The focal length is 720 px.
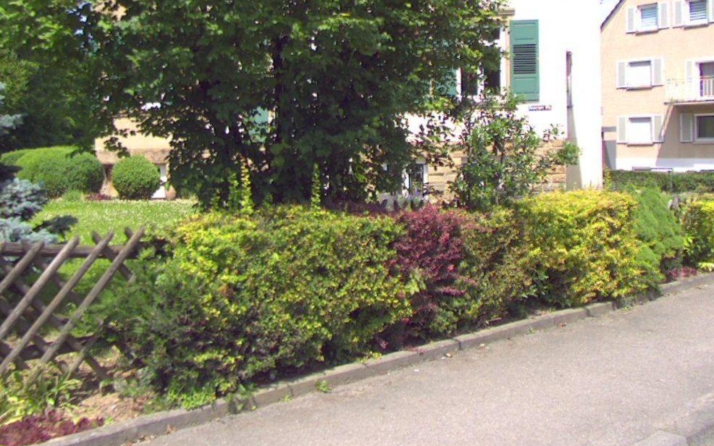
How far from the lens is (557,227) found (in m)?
6.25

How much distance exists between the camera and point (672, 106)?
37495 millimetres

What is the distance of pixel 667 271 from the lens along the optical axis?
27.4 ft

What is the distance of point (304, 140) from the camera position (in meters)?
4.83

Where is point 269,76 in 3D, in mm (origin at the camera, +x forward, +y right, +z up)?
(4767, -596, 950)

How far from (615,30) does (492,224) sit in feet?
121

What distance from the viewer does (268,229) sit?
13.1 feet

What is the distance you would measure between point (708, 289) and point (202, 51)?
603cm

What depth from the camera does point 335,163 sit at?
6.06 metres

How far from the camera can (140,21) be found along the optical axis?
153 inches

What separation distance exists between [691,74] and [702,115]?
1.99 m

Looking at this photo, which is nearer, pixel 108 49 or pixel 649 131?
pixel 108 49

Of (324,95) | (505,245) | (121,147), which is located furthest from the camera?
(505,245)

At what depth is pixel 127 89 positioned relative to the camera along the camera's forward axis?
14.3ft

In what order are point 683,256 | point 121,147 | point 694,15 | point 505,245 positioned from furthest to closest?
point 694,15
point 683,256
point 505,245
point 121,147

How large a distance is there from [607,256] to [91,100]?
4534 millimetres

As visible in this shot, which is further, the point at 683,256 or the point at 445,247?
the point at 683,256

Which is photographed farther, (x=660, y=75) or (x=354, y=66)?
(x=660, y=75)

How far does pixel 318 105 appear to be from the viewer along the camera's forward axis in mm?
5319

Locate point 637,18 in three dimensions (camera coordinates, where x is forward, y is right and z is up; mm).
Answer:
(38033, 13876, 9999)

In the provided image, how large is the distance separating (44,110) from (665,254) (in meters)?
6.12

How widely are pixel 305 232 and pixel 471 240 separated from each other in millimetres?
1590

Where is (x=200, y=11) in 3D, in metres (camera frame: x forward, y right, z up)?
(3.92, -0.89, 1.15)
